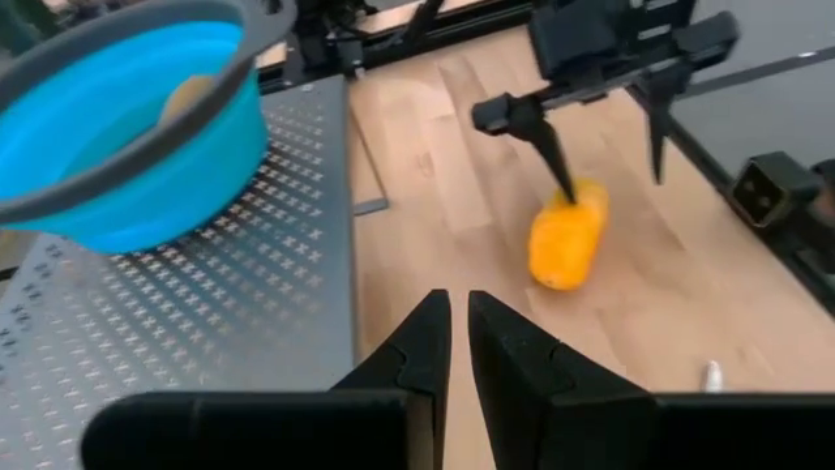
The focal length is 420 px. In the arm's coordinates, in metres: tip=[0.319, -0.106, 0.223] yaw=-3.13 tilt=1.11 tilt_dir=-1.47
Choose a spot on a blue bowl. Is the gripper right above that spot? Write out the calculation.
Blue bowl: pixel (118, 180)
Where the gripper would land: below the image
Gap right in the image ~ -0.148 m
Gap up in the image ~ 0.088 m
Image right, in the arm's axes = (cos(yaw), sin(yaw)) = (cos(-3.13), sin(-3.13)) = (-1.000, -0.012)
Image up, in the arm's axes = (-sin(yaw), cos(yaw)) = (0.012, -1.000)
Move = gap right * image right + gap up * image up = -0.148 * (-1.000, -0.012) + 0.088 * (0.012, -1.000) = (0.149, -0.086) m
New position = tip + move = (0.319, -0.106) + (0.149, -0.086) = (0.468, -0.192) m
Length of the move = sqrt(0.149**2 + (-0.086)**2) = 0.172 m
Lined up (within 0.02 m)? 0.172 >= 0.02, so no
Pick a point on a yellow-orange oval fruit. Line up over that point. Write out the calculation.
Yellow-orange oval fruit: pixel (566, 229)
Where the gripper would land: below the image
Gap right in the image ~ 0.075 m
Gap up in the image ~ 0.172 m
Image right, in the arm's axes = (cos(yaw), sin(yaw)) = (cos(-3.13), sin(-3.13)) = (-1.000, -0.012)
Image up, in the arm's axes = (-sin(yaw), cos(yaw)) = (0.012, -1.000)
Move = gap right * image right + gap up * image up = 0.075 * (-1.000, -0.012) + 0.172 * (0.012, -1.000) = (-0.073, -0.173) m
New position = tip + move = (0.319, -0.106) + (-0.073, -0.173) = (0.246, -0.279) m
Length of the move = sqrt((-0.073)**2 + (-0.173)**2) = 0.188 m
Lined up to begin with (within 0.02 m)? 0.188 >= 0.02, so no
